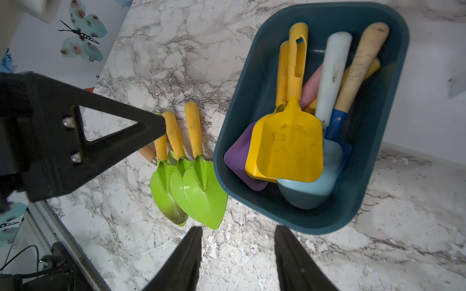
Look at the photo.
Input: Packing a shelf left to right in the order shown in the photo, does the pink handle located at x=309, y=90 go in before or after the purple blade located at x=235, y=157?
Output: After
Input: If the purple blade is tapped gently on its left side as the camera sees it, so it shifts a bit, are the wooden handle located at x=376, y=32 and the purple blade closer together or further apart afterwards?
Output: Closer together
